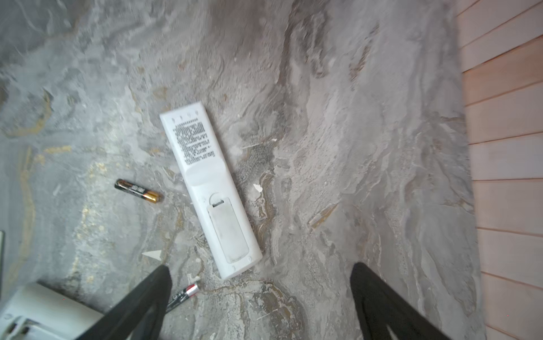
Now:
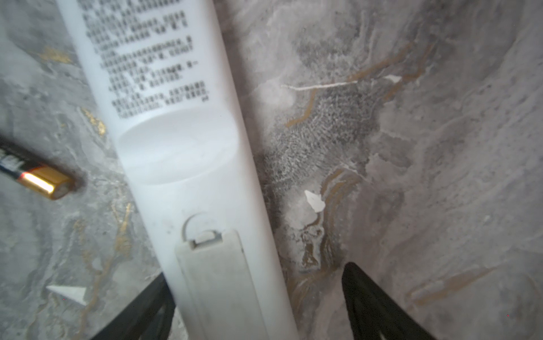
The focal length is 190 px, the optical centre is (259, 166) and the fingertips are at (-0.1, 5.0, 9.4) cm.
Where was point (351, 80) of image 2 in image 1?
[260, 142]
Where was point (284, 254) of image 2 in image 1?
[251, 213]
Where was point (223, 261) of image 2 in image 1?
[225, 209]
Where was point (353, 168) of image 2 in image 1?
[269, 172]
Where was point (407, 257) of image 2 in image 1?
[301, 205]
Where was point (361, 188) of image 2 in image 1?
[274, 179]
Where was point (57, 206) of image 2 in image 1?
[151, 209]
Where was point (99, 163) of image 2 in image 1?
[170, 187]
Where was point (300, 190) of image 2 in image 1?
[251, 184]
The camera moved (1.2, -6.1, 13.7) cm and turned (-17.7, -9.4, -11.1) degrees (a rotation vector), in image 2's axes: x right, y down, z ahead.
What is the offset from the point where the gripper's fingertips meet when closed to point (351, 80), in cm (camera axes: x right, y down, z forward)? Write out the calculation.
Match in image 1: (260, 142)
Lens distortion: small
With the camera's turn undone = (260, 142) rotated by (17.7, 9.4, 11.1) degrees = (304, 81)
Disparity in x = 304 - 351 = -47 px
Pixels from centre = 304 - 259 = 45 px
Depth = (focal length * move right - pixels from centre * move ahead) / disparity = (190 * 1.2 - 45 * 13.7) / (-47) = (228 - 616.5) / (-47) = -388.5 / (-47) = 8.3 cm
Right of the camera ~ 4.0 cm
Down from the camera ~ -3.5 cm
Offset = (right, down, depth) - fingertips = (4.0, -3.5, 8.3) - (-0.1, 5.0, 9.4) = (4.1, -8.5, -1.1) cm
If I closed now, would that point be between the fingertips? no
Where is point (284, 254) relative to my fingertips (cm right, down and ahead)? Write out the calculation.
Match in image 1: (251, 213)
Lens distortion: small
With the camera's turn undone = (251, 213) rotated by (17.7, 9.4, 11.1) degrees = (279, 154)
Disparity in y = 154 - 254 = -100 px
Pixels from centre = 154 - 166 = -12 px
Depth = (focal length * move down - pixels from centre * move ahead) / disparity = (190 * (-6.1) - (-12) * 13.7) / (-100) = (-1159 - (-164.4)) / (-100) = -994.6 / (-100) = 9.9 cm
Right of the camera ~ 1.3 cm
Down from the camera ~ 4.3 cm
Offset = (right, down, depth) - fingertips = (1.3, 4.3, 9.9) - (-0.1, 5.0, 9.4) = (1.4, -0.7, 0.5) cm
If I closed now, would that point be between the fingertips? maybe
